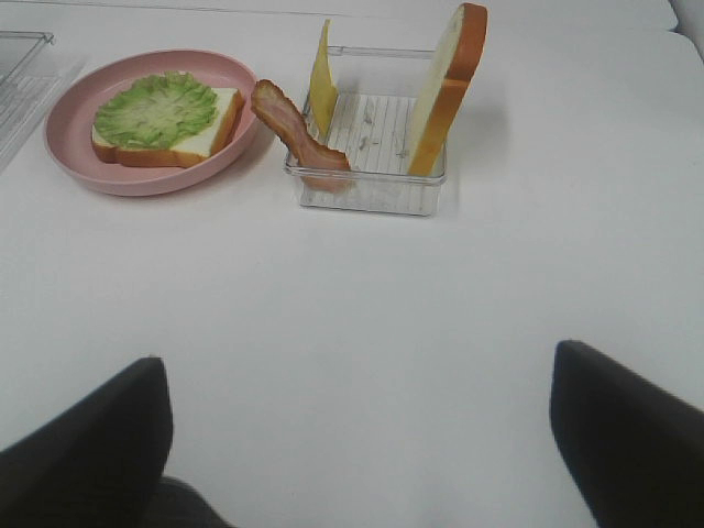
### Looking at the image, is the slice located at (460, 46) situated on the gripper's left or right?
Right.

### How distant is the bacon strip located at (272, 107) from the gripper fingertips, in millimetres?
Approx. 353 millimetres.

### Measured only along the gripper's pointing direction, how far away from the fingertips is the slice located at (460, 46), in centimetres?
Approx. 32.4 centimetres.

